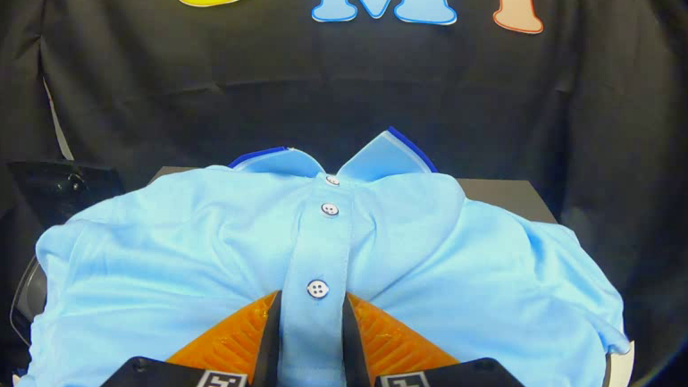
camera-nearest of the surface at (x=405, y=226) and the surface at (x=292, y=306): The surface at (x=292, y=306)
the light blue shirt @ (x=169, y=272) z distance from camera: 130 millimetres
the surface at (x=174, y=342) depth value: 96 millimetres
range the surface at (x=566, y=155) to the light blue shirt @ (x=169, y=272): 1033 millimetres
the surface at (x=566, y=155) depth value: 738 millimetres
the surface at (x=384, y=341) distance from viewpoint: 95 millimetres
